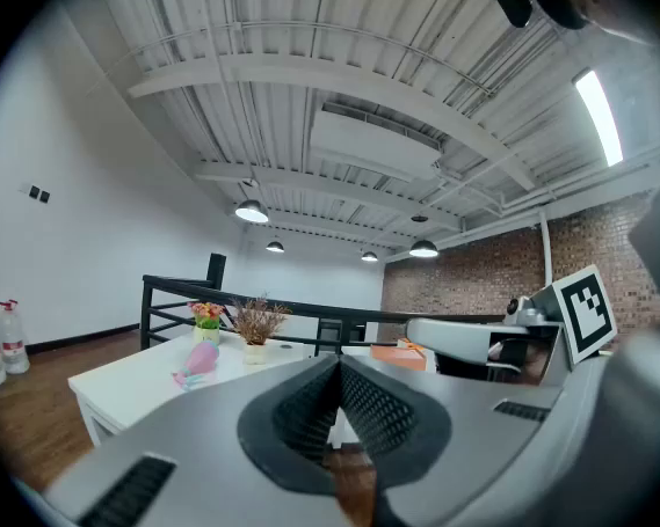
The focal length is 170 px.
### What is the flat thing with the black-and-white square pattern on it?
A fiducial marker

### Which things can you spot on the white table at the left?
Two potted plants and a pink and teal object

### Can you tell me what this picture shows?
A wide fisheye view past a gripper's dark textured fingers into a room with a white table, a brick wall and a high white ceiling with hanging lamps.

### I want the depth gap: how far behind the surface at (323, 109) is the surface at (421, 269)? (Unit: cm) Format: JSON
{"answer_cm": 464}

